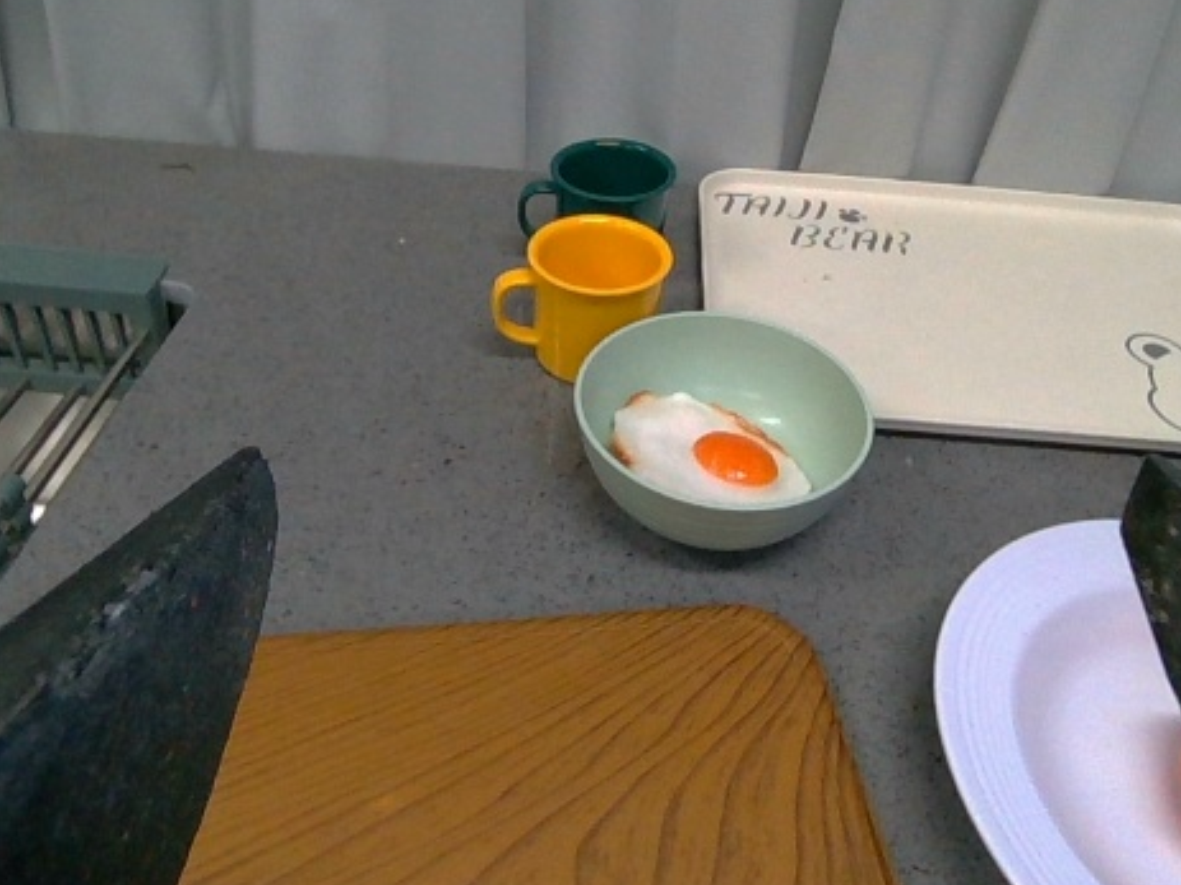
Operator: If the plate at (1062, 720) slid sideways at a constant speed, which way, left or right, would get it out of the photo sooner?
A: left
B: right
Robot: B
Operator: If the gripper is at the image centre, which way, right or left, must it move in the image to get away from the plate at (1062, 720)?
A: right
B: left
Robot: B
